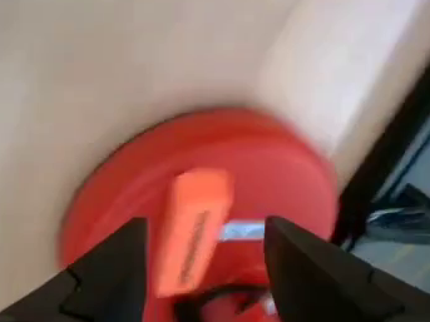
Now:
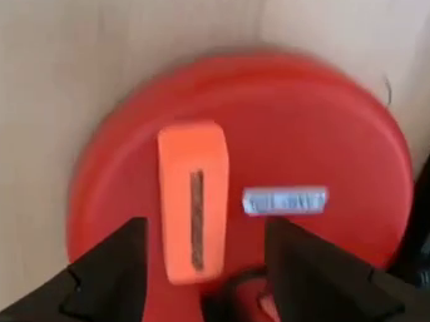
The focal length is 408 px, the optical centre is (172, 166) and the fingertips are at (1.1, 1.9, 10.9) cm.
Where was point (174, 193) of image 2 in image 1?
[182, 224]
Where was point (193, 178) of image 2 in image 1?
[200, 213]
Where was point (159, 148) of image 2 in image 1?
[177, 186]
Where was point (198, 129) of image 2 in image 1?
[211, 175]
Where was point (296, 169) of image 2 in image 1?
[265, 209]
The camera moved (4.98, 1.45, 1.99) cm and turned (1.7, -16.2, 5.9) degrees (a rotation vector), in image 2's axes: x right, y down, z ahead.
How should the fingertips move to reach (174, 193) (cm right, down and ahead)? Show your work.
In image 1: (182, 224)
Lens distortion: small
With the camera's turn undone = (182, 224) rotated by (-1.7, 16.2, -5.9) degrees = (309, 232)
Shift in x = 309 - 174 = 135 px
Pixels from centre = 309 - 172 = 137 px
Depth = (focal length * move right - pixels from centre * move ahead) / shift = (408 * 4.98 - 137 * 1.99) / 135 = (2031.84 - 272.63) / 135 = 1759.21 / 135 = 13.0 cm
Right of the camera = (x - centre x) * depth / focal length = (174 - 172) * 13.0 / 408 = 0.1 cm
Down from the camera = (y - centre y) * depth / focal length = (193 - 166) * 13.0 / 408 = 0.9 cm
Offset = (right, down, depth) - fingertips = (0.1, 0.9, 13.0) - (1.1, 1.9, 10.9) = (-1.0, -1.0, 2.1) cm
Between the fingers? no
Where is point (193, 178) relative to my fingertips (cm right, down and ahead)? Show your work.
In image 1: (200, 213)
Lens distortion: small
With the camera's turn undone = (200, 213) rotated by (-1.7, 16.2, -5.9) degrees = (328, 219)
Shift in x = 328 - 193 = 135 px
Pixels from centre = 328 - 172 = 156 px
Depth = (focal length * move right - pixels from centre * move ahead) / shift = (408 * 4.98 - 156 * 1.99) / 135 = (2031.84 - 310.44) / 135 = 1721.4 / 135 = 12.8 cm
Right of the camera = (x - centre x) * depth / focal length = (193 - 172) * 12.8 / 408 = 0.7 cm
Down from the camera = (y - centre y) * depth / focal length = (178 - 166) * 12.8 / 408 = 0.4 cm
Offset = (right, down, depth) - fingertips = (0.7, 0.4, 12.8) - (1.1, 1.9, 10.9) = (-0.4, -1.5, 1.9) cm
Between the fingers? no
